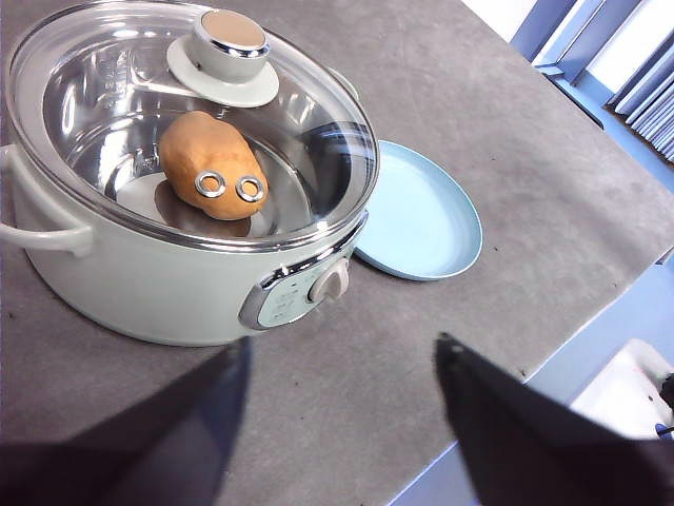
Operator: What gripper opening do I need for the orange-brown potato?
Robot: 9.4 cm
Operator: For the orange-brown potato and the blue plate, which is farther from the camera?
Robot: The blue plate
